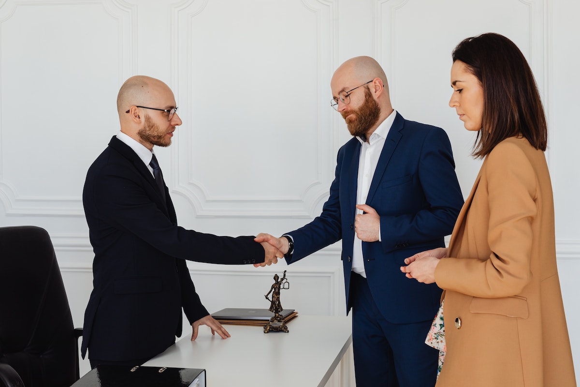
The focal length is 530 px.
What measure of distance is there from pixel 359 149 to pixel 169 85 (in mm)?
2013

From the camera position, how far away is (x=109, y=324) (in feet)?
6.59

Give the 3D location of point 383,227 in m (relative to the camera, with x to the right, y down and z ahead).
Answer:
(0.37, 0.13, 2.09)

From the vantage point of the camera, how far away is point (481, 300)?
136 cm

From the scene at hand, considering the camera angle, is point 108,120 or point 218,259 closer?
point 218,259

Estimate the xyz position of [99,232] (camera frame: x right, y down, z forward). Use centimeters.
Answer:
(-78, 16, 216)

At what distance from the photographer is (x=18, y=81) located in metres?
4.14

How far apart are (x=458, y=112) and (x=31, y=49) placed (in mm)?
3735

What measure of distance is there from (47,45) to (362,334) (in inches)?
133

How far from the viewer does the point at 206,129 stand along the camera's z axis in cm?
391

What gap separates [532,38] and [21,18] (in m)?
3.79

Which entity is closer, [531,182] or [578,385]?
[531,182]

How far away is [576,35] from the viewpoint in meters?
3.47

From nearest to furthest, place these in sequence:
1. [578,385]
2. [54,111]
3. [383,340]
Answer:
1. [383,340]
2. [578,385]
3. [54,111]

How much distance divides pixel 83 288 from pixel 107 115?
1345 mm

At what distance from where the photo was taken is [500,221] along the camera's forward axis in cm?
129

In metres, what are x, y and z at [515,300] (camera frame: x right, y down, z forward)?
(0.57, 0.27, 1.32)

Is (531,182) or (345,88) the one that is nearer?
(531,182)

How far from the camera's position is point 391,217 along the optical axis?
2.10 m

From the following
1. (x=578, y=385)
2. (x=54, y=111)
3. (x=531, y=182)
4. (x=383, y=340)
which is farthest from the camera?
(x=54, y=111)

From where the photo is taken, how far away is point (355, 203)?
235cm

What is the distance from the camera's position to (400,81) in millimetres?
3654

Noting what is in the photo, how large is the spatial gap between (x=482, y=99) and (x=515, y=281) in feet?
1.63
